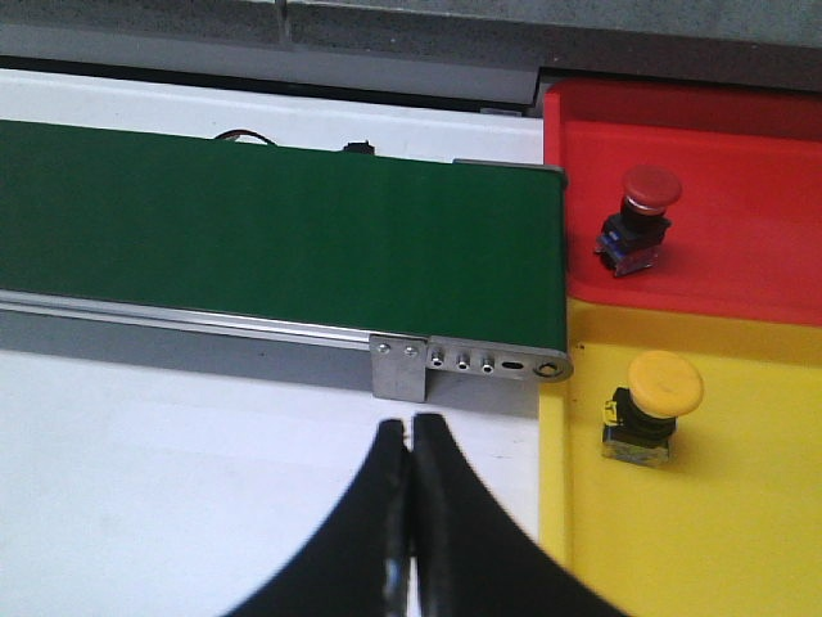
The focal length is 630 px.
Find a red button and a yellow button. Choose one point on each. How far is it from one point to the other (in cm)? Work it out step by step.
Red button: pixel (651, 187), depth ≈ 41.3 cm
Yellow button: pixel (665, 386), depth ≈ 32.5 cm
Offset in the image plane ≈ 12.0 cm
Depth offset = 41.3 - 32.5 = 8.8 cm
Straight-line distance = √(offset in the image plane² + depth offset²) = √(12.0² + 8.8²) = 14.9 cm
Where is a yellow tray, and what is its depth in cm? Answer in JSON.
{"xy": [712, 532], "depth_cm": 35.1}
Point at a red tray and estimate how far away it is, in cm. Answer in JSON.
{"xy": [740, 256], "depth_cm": 47.6}
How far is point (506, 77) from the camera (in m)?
0.563
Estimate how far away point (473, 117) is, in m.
0.583
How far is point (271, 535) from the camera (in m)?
0.351
